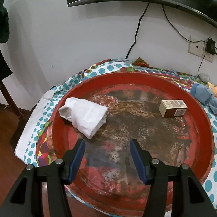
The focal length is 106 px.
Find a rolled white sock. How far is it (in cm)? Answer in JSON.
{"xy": [86, 114], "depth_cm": 16.5}
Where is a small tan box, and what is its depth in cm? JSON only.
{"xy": [172, 108], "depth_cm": 18.6}
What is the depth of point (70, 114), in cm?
17.9
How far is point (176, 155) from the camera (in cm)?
14.4
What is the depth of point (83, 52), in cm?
46.0
